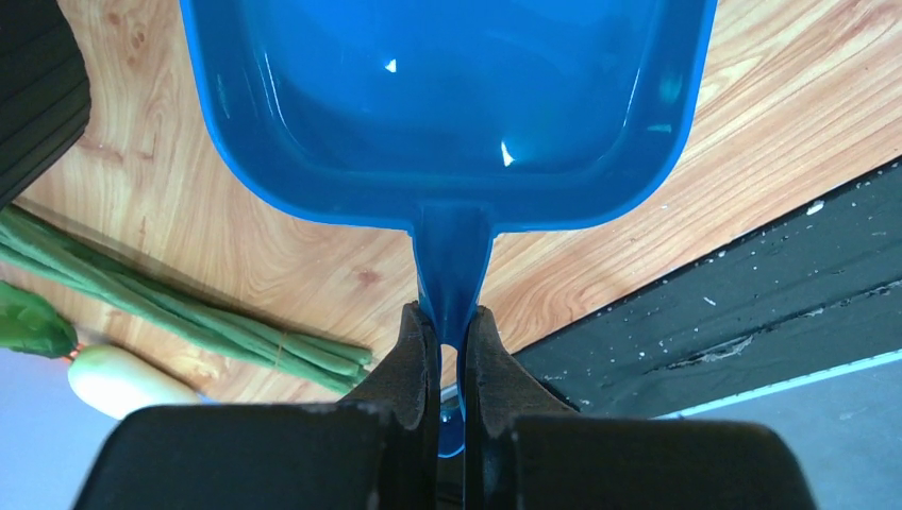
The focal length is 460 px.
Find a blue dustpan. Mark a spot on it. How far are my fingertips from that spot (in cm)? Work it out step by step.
Where the fingertips would meet: at (455, 313), depth ~ 14.9 cm
Blue dustpan: at (462, 121), depth ~ 13.0 cm
Forward = object depth - fingertip depth = 13.0 - 14.9 = -1.9 cm
Right of the fingertips ~ 0.2 cm
Down from the fingertips ~ -5.7 cm
Distance = sqrt(forward**2 + right**2 + down**2) = sqrt((-1.9)**2 + 0.2**2 + (-5.7)**2) = 6.0 cm
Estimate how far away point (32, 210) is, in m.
0.314
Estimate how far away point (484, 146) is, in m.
0.133
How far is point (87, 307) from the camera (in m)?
0.408
